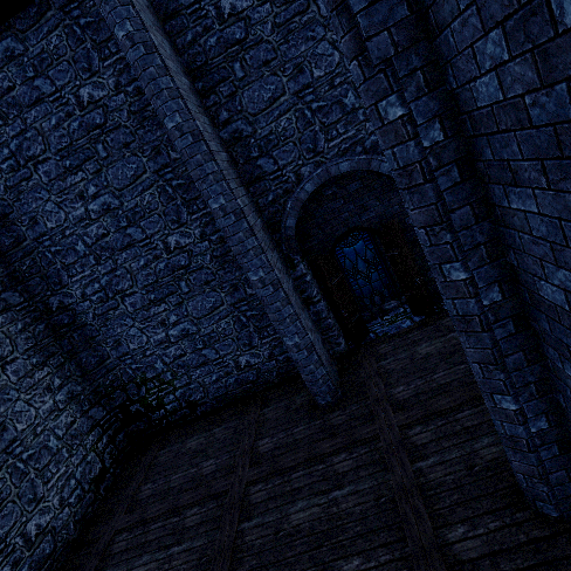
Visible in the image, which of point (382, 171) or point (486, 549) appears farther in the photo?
point (382, 171)

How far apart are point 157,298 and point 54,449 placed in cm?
394

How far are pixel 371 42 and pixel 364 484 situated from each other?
18.7 ft

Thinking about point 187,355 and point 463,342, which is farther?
point 187,355

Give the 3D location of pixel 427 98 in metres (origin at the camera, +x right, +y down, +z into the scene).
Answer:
(1.10, -1.44, 2.87)

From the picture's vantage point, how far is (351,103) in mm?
7694

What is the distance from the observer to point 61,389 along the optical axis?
9.17 metres

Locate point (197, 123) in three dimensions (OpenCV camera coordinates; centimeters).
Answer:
(-153, -282, 650)

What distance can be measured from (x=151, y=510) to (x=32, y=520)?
2222 millimetres

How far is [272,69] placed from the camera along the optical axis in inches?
299

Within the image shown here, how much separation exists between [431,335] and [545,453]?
15.7ft

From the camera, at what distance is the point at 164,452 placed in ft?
31.1

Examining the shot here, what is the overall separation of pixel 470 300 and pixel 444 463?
127 inches

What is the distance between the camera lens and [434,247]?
3351 millimetres

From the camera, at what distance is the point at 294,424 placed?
795cm

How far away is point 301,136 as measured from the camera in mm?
7947

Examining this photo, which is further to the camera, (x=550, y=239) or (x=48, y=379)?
(x=48, y=379)

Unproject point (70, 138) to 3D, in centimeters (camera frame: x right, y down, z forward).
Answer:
(-472, -324, 828)

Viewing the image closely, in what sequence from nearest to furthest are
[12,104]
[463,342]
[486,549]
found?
[463,342]
[486,549]
[12,104]

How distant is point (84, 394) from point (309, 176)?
7835 millimetres

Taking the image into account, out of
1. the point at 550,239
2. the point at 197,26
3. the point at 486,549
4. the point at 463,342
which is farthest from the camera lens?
the point at 197,26

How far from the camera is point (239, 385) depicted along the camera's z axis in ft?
32.6

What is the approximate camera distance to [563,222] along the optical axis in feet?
7.16
